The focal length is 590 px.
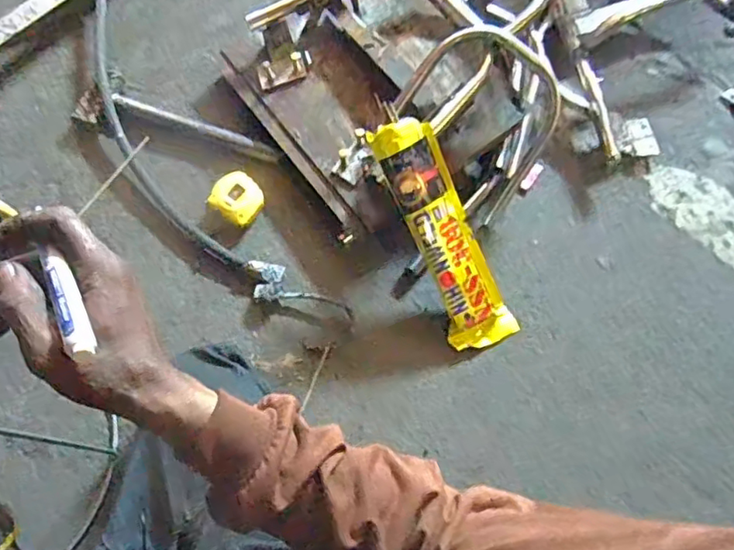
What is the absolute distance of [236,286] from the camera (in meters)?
0.818

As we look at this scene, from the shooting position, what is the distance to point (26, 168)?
840 millimetres

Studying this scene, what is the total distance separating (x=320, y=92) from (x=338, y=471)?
25.81 inches

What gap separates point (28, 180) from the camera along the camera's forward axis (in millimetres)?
832

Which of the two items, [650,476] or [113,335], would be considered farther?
[650,476]

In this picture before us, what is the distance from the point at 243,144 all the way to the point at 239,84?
89 millimetres

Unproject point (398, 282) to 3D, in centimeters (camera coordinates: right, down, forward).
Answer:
(3.8, 1.3, 83.2)

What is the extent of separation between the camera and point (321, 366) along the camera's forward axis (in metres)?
0.798

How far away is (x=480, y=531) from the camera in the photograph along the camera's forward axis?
0.338m

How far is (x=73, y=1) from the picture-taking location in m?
0.933

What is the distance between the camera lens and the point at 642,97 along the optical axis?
983 millimetres

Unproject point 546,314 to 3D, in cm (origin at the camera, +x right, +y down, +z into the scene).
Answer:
(23.9, 5.8, 84.4)

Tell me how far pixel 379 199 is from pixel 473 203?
0.463 ft

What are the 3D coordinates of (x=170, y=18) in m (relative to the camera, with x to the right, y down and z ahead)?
(-0.328, -0.420, 0.967)

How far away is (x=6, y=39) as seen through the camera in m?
0.879

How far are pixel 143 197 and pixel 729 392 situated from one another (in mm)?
856

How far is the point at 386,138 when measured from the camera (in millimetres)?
735

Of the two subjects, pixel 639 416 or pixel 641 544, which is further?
pixel 639 416

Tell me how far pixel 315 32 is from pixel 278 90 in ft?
0.337

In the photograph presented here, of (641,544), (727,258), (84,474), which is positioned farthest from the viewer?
(727,258)

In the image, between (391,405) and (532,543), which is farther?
(391,405)

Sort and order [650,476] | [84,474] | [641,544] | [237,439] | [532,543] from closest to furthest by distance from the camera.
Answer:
[641,544]
[532,543]
[237,439]
[84,474]
[650,476]
